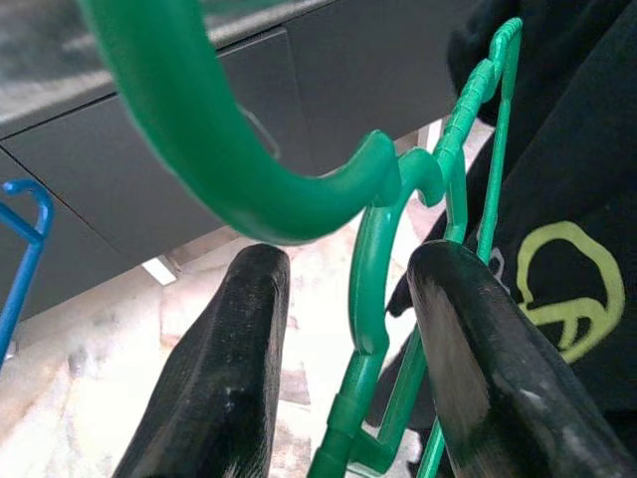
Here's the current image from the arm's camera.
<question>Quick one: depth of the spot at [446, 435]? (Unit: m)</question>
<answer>0.077 m</answer>
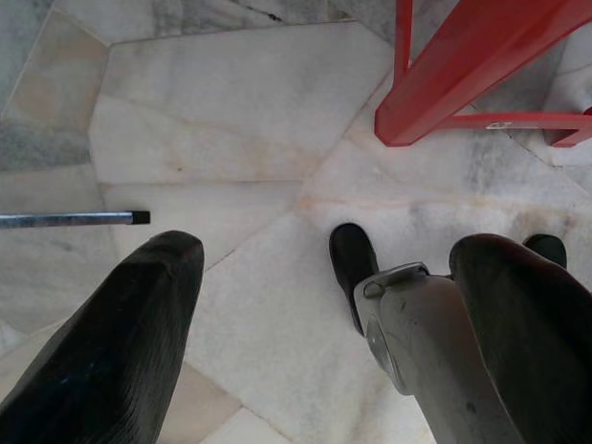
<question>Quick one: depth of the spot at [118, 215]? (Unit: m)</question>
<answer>0.598 m</answer>
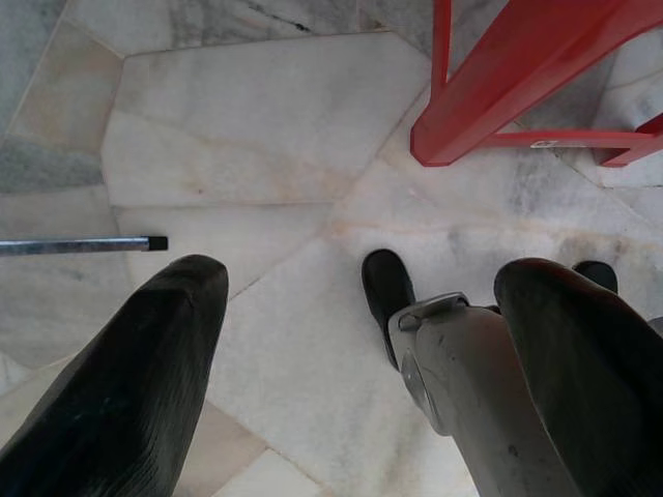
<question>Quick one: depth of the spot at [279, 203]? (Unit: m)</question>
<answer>0.644 m</answer>
